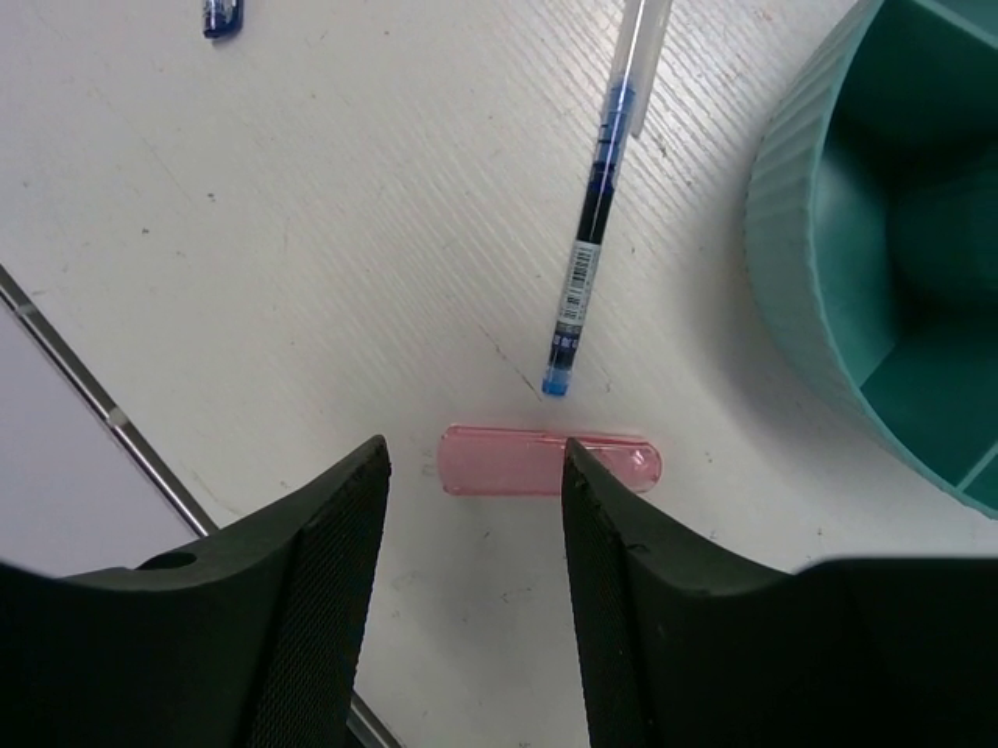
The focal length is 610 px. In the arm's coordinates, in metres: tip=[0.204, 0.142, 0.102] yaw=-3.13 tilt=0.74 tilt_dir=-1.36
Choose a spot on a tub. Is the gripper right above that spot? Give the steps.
Tub: pixel (811, 234)
Going straight down, the gripper lands at: (524, 386)
Offset right in the picture: about 0.072 m
Offset up in the picture: about 0.052 m
Picture right, in the arm's axes = (cos(yaw), sin(yaw)) = (cos(-3.13), sin(-3.13)) = (-1.000, -0.012)
Picture up, in the arm's axes = (-sin(yaw), cos(yaw)) = (0.012, -1.000)
Move = offset right * picture right + offset up * picture up = 0.072 * (-1.000, -0.012) + 0.052 * (0.012, -1.000) = (-0.071, -0.053) m
Target = tip + move = (0.204, 0.142) + (-0.071, -0.053) = (0.133, 0.089) m
Distance to move = sqrt((-0.071)^2 + (-0.053)^2) = 0.089 m
Lined up (within 0.02 m)? 0.089 >= 0.02, so no
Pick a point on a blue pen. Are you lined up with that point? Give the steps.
Blue pen: pixel (591, 257)
Going straight down, the gripper lands at: (524, 386)
Offset right in the picture: about 0.025 m
Offset up in the picture: about 0.050 m
Picture right, in the arm's axes = (cos(yaw), sin(yaw)) = (cos(-3.13), sin(-3.13)) = (-1.000, -0.012)
Picture up, in the arm's axes = (-sin(yaw), cos(yaw)) = (0.012, -1.000)
Move = offset right * picture right + offset up * picture up = 0.025 * (-1.000, -0.012) + 0.050 * (0.012, -1.000) = (-0.024, -0.050) m
Target = tip + move = (0.204, 0.142) + (-0.024, -0.050) = (0.180, 0.092) m
Distance to move = sqrt((-0.024)^2 + (-0.050)^2) = 0.055 m
Lined up (within 0.02 m)? 0.055 >= 0.02, so no
